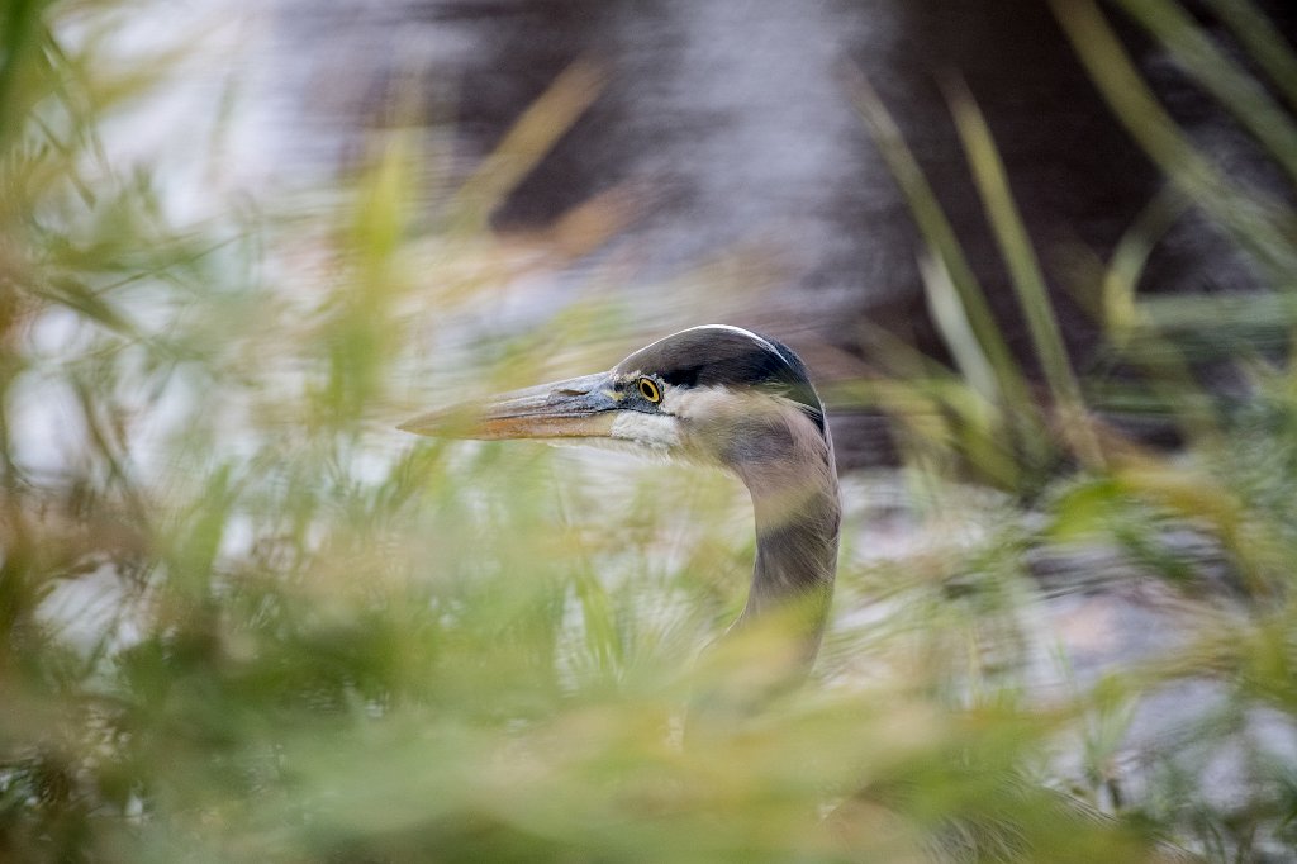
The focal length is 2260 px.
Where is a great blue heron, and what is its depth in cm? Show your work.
Pixel: (704, 426)
Opposite edges: (424, 414), (836, 516)
Size in pixels = √((836 - 424)² + (516 - 414)²) = 424 px
Real size ≈ 28.2 cm
Depth = focal length · real size / size in pixels = 2260 · 28.2 / 424 = 150.3 cm
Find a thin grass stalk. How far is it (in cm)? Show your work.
Pixel: (1024, 271)
Opposite edges: (956, 82), (1096, 466)
Size in pixels = √((1096 - 956)² + (466 - 82)²) = 409 px
Real size ≈ 29.4 cm
Depth = focal length · real size / size in pixels = 2260 · 29.4 / 409 = 162.5 cm
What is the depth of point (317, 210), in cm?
134.3
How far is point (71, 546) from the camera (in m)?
1.180
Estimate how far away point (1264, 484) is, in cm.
147.1
